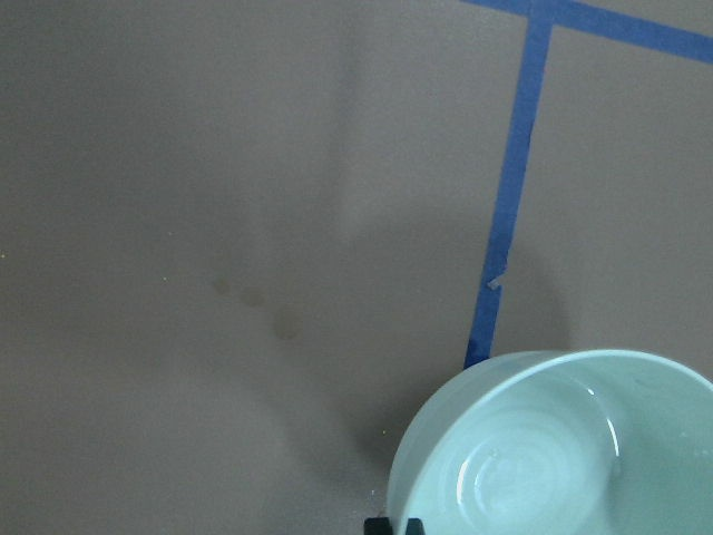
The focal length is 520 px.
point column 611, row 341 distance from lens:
0.21 meters
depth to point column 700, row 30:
0.20 meters
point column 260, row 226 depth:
0.18 meters
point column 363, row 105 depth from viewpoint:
0.18 meters
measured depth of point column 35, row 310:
0.17 meters
